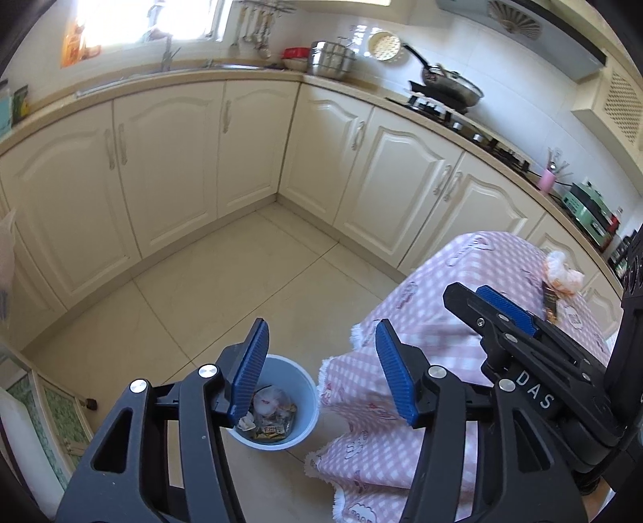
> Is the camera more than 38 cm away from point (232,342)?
yes
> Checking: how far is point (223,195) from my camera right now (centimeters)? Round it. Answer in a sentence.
It's 109 cm away.
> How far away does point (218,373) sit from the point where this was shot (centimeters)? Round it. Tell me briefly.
Somewhere near 8 cm.
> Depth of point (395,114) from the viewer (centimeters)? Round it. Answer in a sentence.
It's 84 cm away.
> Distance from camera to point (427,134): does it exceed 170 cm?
no
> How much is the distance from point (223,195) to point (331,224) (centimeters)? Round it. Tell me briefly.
Looks like 59 cm.
